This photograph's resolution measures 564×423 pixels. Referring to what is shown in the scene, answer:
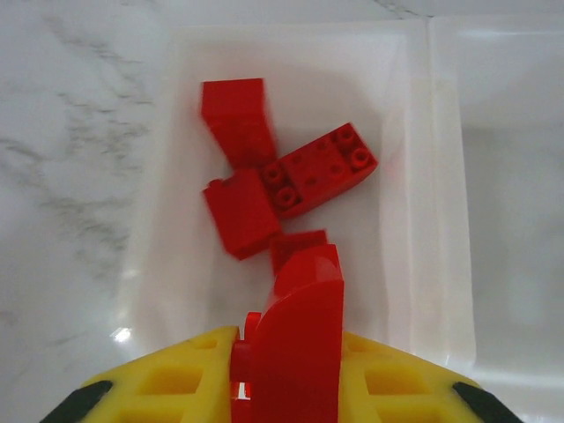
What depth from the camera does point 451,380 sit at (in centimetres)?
6.4

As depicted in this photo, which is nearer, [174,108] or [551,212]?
[174,108]

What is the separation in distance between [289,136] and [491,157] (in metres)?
0.12

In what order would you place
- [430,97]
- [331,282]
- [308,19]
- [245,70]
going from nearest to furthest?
[331,282] < [430,97] < [245,70] < [308,19]

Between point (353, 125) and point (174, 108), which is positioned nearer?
point (174, 108)

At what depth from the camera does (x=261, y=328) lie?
2.88 inches

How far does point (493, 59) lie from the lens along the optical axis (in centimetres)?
15.6

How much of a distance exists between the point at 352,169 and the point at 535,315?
0.13 meters

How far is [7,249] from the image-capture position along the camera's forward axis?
23.3 cm

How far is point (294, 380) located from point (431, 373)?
2.8cm

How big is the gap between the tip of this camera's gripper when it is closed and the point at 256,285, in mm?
114

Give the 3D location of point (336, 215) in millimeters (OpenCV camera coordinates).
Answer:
(33, 1, 212)

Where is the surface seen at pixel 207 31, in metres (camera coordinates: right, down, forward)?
(-0.035, -0.087, 0.164)

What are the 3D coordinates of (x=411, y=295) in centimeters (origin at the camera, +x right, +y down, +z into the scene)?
(4.7, 3.0, 12.6)

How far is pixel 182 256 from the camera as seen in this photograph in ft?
0.56

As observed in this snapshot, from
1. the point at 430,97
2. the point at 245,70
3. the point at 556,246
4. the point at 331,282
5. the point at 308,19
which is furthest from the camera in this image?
the point at 308,19

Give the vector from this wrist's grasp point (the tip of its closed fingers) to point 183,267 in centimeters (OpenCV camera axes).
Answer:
(-4.9, -1.0, 7.8)

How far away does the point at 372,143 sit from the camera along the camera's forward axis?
216 mm

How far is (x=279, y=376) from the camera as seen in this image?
75 mm

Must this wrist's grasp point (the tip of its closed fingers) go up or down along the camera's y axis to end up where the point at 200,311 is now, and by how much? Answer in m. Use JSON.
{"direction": "down", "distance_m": 0.019}

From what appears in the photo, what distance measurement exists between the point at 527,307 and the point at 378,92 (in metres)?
0.14

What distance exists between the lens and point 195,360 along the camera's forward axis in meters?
0.07

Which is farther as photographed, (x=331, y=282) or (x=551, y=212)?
(x=551, y=212)

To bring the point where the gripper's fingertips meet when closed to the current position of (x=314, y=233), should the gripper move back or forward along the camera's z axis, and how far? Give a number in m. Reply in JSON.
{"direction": "forward", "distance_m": 0.093}

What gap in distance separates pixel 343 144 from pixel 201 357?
15.2 cm

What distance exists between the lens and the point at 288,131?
225 mm
